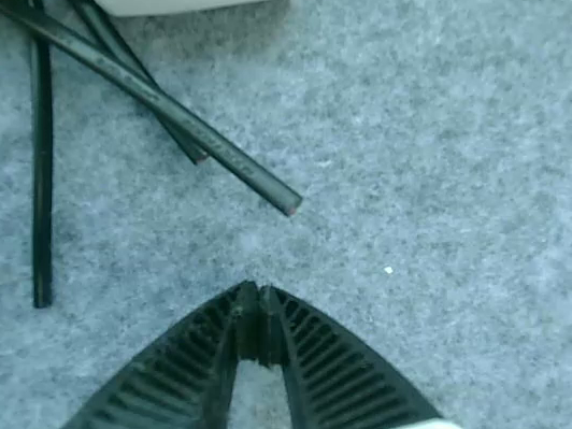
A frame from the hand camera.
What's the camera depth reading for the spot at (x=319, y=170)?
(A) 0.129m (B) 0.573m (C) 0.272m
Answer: A
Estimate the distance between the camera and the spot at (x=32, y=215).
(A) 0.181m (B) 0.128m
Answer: B
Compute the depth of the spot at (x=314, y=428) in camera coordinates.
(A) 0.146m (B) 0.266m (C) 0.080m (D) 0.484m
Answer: C
